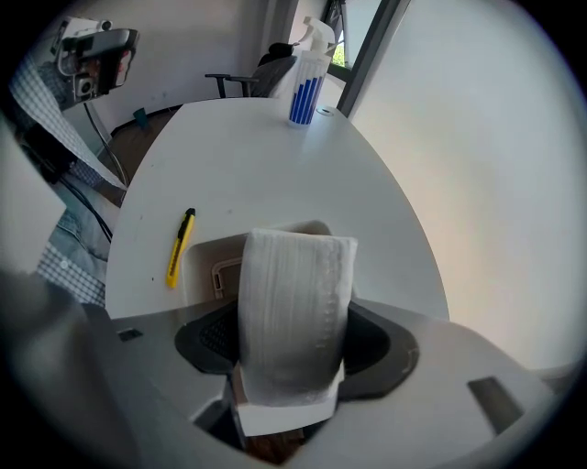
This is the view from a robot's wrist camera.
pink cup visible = nope
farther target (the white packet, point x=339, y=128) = point x=339, y=128
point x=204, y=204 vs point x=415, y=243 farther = point x=415, y=243
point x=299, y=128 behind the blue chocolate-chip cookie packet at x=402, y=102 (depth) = not visible
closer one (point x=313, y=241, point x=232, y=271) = point x=313, y=241
